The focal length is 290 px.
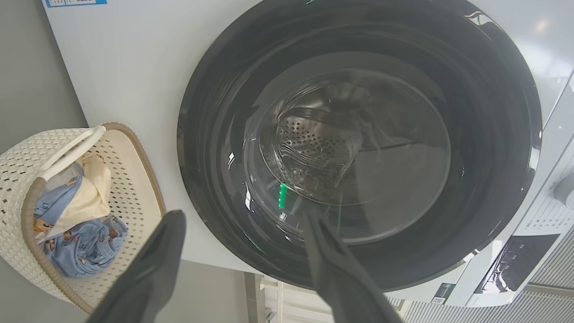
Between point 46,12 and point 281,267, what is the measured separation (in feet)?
1.741

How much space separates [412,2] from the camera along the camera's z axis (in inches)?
11.42

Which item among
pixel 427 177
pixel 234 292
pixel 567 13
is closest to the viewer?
pixel 567 13

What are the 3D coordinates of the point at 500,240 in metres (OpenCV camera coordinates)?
(0.315, 0.119, 0.468)

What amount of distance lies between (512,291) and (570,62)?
39.4 cm

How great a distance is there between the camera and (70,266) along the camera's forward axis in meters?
0.421

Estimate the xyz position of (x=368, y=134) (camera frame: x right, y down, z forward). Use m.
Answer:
(0.117, -0.039, 0.447)

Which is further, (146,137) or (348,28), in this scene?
(146,137)

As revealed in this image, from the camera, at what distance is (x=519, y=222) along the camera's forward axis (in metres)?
0.448

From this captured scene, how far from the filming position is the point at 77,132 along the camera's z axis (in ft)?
1.155

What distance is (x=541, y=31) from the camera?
31.6cm

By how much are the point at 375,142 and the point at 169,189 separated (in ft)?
1.183

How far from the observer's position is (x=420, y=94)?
1.266ft

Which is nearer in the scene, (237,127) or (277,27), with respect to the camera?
(277,27)

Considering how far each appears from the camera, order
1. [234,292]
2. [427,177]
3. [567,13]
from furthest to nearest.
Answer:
1. [234,292]
2. [427,177]
3. [567,13]

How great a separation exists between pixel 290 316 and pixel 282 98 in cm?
179.1

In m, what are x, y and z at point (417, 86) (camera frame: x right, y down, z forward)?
(0.158, -0.091, 0.379)

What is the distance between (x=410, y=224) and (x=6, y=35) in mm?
628

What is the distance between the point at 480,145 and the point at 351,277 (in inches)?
14.50

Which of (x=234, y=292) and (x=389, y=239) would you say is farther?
(x=234, y=292)

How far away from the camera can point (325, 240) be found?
90mm

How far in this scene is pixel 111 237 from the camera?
0.489m

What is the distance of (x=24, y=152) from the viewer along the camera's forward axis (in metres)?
0.336
